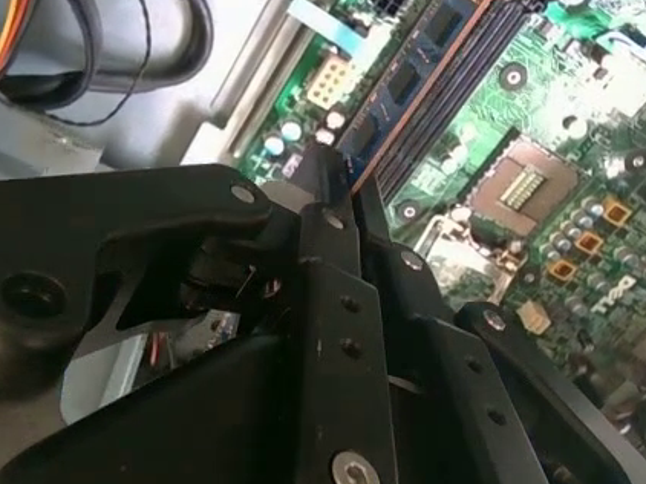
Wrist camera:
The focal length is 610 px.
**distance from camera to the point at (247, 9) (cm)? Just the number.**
24.5

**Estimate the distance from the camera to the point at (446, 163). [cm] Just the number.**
26.6

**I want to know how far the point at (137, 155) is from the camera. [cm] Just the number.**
27.8

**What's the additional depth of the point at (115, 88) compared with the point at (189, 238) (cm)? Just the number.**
15.1

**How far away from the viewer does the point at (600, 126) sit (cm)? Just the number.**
26.5

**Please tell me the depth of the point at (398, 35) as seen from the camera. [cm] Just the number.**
23.5

